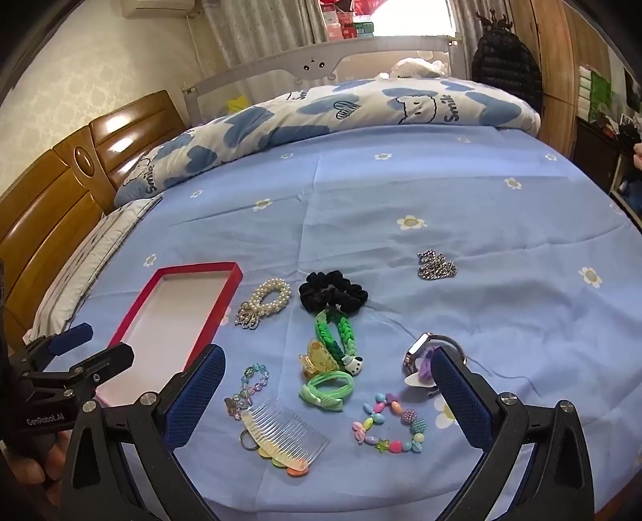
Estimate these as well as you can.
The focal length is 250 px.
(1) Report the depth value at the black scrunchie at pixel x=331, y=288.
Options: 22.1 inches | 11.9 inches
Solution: 11.9 inches
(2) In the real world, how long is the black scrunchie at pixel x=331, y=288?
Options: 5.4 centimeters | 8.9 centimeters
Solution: 8.9 centimeters
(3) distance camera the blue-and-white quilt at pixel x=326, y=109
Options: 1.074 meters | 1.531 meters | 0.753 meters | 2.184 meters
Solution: 0.753 meters
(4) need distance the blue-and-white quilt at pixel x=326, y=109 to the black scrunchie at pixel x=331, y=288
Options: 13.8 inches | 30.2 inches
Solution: 30.2 inches
